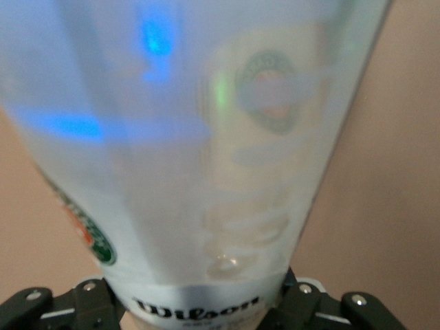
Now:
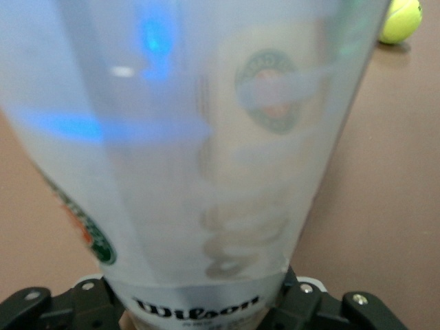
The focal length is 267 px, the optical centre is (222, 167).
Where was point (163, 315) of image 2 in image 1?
moved
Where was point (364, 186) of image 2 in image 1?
[353, 155]
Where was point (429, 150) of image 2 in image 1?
[422, 106]
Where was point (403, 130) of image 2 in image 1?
[399, 86]
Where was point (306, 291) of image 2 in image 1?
on the gripper
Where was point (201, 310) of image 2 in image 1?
moved
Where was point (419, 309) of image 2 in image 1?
[387, 261]
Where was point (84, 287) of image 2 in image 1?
on the gripper
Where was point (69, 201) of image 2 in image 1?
moved
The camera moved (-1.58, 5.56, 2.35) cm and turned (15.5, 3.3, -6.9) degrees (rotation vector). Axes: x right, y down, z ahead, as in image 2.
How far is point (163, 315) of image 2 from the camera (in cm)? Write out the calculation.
In image 1: it moved, so can't triangulate
Depth by eye ≈ 9.3 cm
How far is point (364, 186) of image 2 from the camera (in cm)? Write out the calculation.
In image 1: (353, 155)
Lens distortion: small
With the camera's turn undone = (353, 155) rotated by (-15.5, -3.3, 6.9) degrees = (334, 243)
Parallax in y = 243 - 186 = 57 px
Pixels from centre = 243 - 167 = 76 px
Depth = (focal length × move down - pixels from centre × move ahead) / parallax = (267 × 5.56 - 76 × 2.35) / 57 = (1484.52 - 178.6) / 57 = 1305.92 / 57 = 22.9 cm
